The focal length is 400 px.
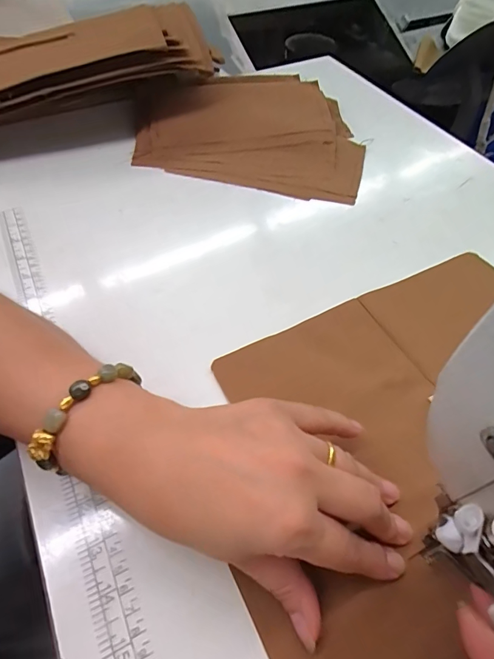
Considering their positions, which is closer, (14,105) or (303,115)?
(14,105)

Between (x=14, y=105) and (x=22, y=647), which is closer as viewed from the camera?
(x=22, y=647)

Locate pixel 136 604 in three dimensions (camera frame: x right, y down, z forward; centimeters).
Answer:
(-5.8, 14.5, 21.1)

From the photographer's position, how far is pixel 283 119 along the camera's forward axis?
46.8 centimetres

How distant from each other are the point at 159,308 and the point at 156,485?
14.50 inches

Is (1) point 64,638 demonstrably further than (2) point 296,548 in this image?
Yes

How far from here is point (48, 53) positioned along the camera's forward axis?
431 mm

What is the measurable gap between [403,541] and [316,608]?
6.1 centimetres

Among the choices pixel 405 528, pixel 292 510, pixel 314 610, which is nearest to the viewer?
pixel 292 510

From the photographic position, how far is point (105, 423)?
202mm

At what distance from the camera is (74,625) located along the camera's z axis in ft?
0.672

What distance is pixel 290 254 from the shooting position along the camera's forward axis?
1.663 feet

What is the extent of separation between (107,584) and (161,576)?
29 mm

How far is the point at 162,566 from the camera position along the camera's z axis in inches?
8.71

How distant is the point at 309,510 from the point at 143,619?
0.368ft

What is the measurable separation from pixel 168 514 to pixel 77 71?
1.418ft

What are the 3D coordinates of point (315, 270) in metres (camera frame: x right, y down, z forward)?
(0.090, -0.077, 0.526)

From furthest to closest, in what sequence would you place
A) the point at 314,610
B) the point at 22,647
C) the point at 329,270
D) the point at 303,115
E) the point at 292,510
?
the point at 329,270
the point at 303,115
the point at 22,647
the point at 314,610
the point at 292,510

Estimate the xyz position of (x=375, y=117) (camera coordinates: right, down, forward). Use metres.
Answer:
(0.163, -0.270, 0.511)

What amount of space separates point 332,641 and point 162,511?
0.110 m

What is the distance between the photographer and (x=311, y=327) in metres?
0.315

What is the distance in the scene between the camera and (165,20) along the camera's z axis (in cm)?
47.2

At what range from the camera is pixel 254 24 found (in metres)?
0.818
